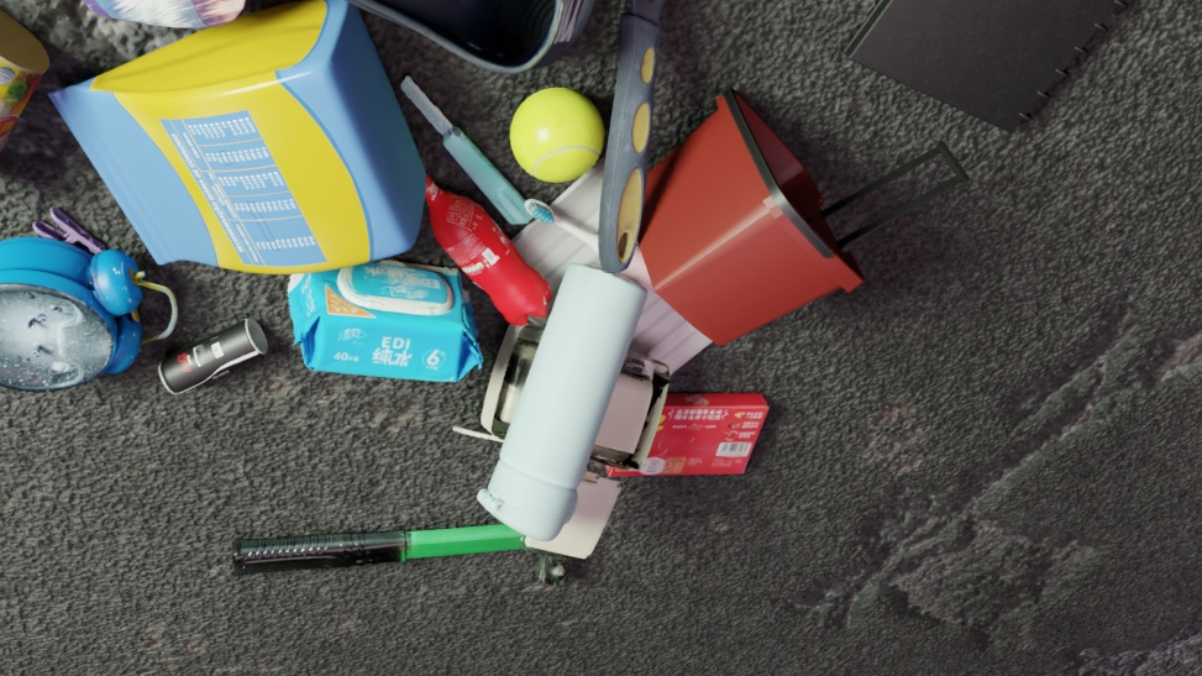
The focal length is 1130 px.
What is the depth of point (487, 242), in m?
0.82
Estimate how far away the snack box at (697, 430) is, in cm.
102.4
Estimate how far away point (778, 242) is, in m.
0.73
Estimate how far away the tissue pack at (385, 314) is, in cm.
84.3
